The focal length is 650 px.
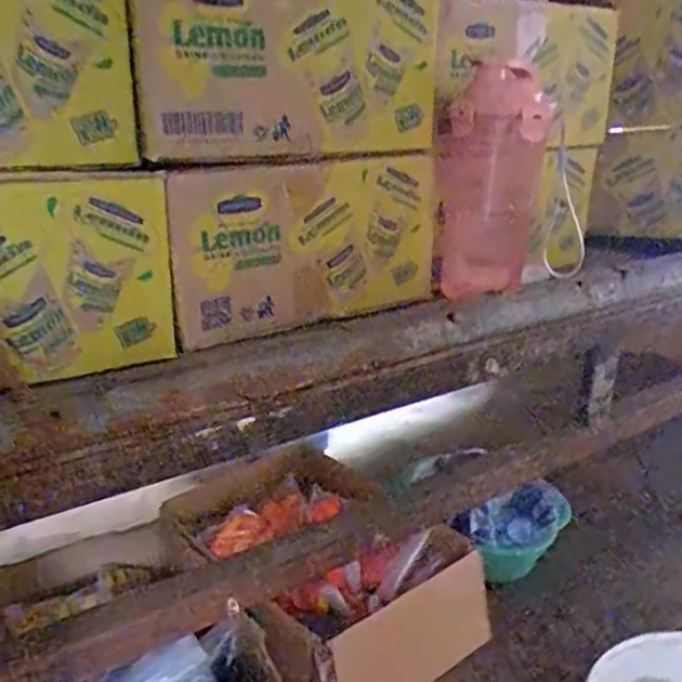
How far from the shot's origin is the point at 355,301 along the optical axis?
0.552 meters

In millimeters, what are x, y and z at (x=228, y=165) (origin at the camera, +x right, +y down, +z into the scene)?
(-79, -124, 456)

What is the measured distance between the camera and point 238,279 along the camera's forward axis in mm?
491

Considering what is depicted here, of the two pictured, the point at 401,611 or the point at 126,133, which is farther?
the point at 401,611

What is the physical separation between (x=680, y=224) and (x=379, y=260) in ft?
1.318

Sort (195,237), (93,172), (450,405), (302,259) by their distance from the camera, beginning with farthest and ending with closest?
(450,405), (302,259), (195,237), (93,172)

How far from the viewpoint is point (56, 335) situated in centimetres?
41.7

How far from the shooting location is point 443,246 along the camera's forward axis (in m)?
0.607

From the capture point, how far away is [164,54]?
17.04 inches

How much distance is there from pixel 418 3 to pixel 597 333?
32.2 cm

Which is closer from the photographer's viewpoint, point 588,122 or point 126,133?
point 126,133

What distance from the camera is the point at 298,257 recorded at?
1.689 feet

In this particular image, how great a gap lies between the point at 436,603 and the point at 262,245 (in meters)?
0.473

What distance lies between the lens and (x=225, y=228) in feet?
1.538

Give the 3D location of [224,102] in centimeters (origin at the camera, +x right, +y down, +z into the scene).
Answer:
(-7.9, -16.2, 44.0)

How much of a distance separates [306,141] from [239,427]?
221 mm

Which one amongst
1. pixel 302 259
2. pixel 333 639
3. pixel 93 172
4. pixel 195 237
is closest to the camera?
pixel 93 172

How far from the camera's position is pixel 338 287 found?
0.541m

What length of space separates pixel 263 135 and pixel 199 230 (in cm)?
8.7

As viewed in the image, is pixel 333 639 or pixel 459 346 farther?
pixel 333 639

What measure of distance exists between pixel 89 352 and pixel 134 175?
0.120 meters

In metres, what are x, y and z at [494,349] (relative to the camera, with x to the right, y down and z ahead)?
(0.121, 0.006, 0.512)

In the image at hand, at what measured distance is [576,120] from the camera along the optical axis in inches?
26.07
